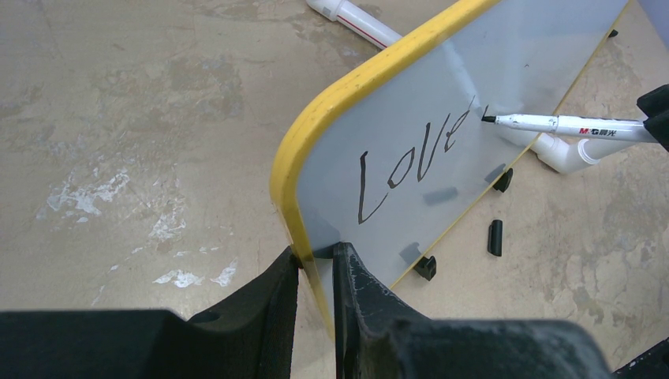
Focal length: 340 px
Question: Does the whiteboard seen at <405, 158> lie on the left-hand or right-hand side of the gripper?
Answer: Right, that's it.

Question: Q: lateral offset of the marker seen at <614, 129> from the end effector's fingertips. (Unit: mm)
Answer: 140 millimeters to the right, more or less.

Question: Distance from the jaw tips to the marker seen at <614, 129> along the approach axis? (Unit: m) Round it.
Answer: 0.05 meters in the pointing direction.

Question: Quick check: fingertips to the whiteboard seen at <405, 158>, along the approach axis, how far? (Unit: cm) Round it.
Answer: Still 2 centimeters.

